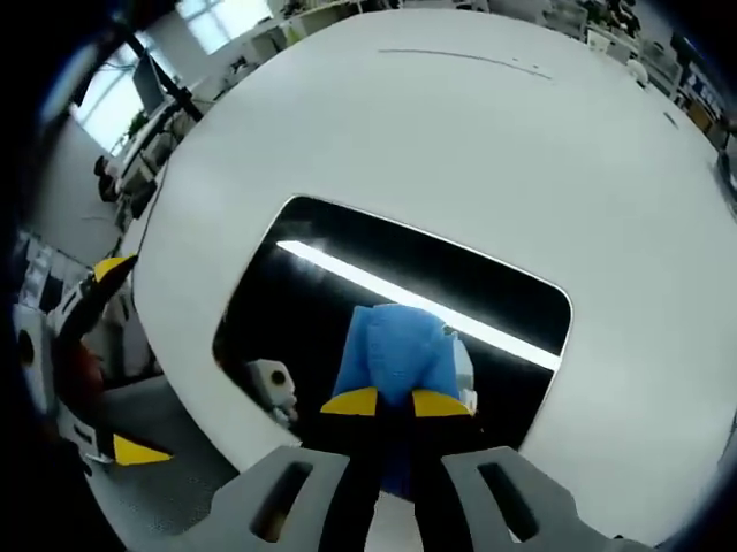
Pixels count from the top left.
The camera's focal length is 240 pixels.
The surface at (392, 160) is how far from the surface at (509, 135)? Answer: 11.5 cm
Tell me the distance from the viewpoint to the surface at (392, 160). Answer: 18.5 cm
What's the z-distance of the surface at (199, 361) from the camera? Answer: 16.8 cm
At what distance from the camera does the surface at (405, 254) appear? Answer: 15.0 cm
